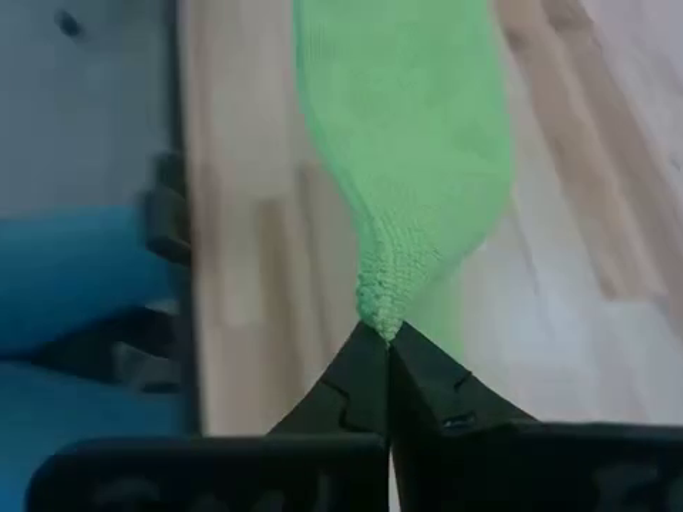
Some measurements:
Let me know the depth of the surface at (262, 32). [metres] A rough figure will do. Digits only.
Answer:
0.47
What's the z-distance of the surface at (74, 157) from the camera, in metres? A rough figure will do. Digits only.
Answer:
1.36
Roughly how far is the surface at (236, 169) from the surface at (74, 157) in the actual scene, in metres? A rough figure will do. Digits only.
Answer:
1.20
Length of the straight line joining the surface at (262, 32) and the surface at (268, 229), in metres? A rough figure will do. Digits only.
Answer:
0.22
